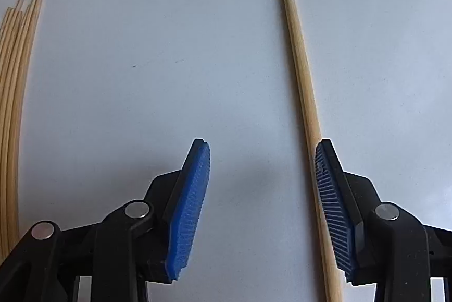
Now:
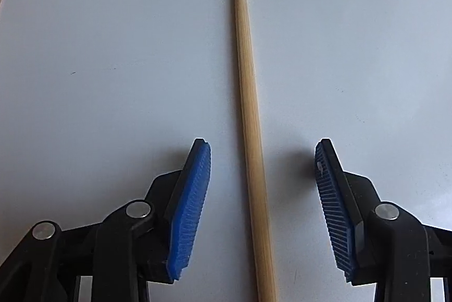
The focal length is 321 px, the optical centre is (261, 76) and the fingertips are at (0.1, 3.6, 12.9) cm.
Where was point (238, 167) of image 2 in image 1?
[298, 153]
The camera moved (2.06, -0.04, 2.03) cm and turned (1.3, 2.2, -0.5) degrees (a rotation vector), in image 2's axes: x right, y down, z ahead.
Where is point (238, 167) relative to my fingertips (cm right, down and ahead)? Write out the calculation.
Same point in image 1: (298, 153)
Lens distortion: small
With the camera's turn undone = (298, 153) rotated by (-1.3, -2.2, 0.5) degrees = (285, 161)
Shift in x = 285 − 238 = 47 px
Pixels from centre = 285 − 261 = 24 px
Depth = (focal length × move right − pixels from centre × move ahead) / shift = (321 × 2.06 − 24 × 2.03) / 47 = (661.26 − 48.72) / 47 = 612.54 / 47 = 13.0 cm
Right of the camera = (x − centre x) × depth / focal length = (238 − 261) × 13.0 / 321 = -0.9 cm
Down from the camera = (y − centre y) × depth / focal length = (167 − 76) × 13.0 / 321 = 3.7 cm
Offset = (right, down, depth) − fingertips = (-0.9, 3.7, 13.0) − (0.1, 3.6, 12.9) = (-1.0, 0.1, 0.1) cm
Between the fingers? yes
